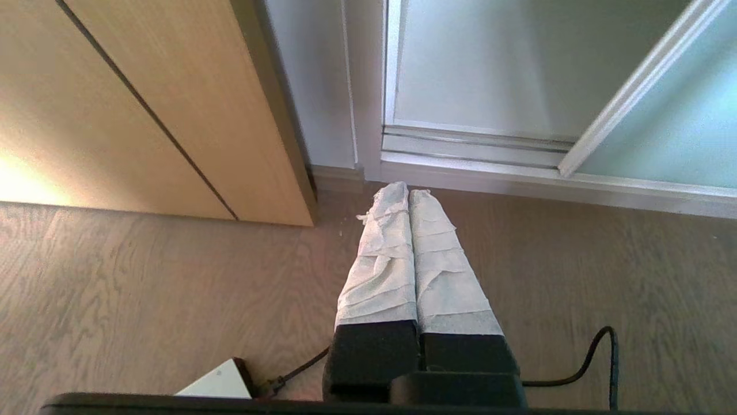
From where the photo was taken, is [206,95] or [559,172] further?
[559,172]

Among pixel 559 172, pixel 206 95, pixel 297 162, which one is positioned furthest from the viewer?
pixel 559 172

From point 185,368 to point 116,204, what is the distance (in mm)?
339

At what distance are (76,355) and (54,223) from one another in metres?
0.278

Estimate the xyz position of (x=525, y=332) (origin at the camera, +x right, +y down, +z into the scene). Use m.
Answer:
(0.280, 0.218, 0.672)

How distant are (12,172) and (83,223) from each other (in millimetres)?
154

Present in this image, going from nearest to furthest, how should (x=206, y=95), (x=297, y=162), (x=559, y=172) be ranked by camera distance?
(x=206, y=95) → (x=297, y=162) → (x=559, y=172)

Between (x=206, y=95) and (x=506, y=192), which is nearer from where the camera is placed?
(x=206, y=95)

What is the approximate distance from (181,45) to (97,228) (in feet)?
1.874

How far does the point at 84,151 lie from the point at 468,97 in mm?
642

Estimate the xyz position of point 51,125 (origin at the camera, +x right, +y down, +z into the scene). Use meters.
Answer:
(-0.424, -0.113, 0.494)

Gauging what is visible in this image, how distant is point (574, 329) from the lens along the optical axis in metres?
0.676

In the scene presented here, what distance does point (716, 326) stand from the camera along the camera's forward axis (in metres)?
0.682

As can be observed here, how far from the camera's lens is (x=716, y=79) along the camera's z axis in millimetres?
520

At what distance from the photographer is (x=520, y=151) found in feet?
2.542

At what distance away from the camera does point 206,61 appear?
14.62 inches

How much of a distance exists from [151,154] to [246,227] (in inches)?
10.03

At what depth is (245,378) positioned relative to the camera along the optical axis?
61.2cm

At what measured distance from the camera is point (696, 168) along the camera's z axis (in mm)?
698

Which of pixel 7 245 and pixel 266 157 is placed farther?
pixel 7 245

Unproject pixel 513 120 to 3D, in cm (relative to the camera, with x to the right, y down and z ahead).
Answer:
(29.0, -18.5, 76.0)

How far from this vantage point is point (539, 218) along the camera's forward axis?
0.777 metres

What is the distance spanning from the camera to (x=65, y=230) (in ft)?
2.436
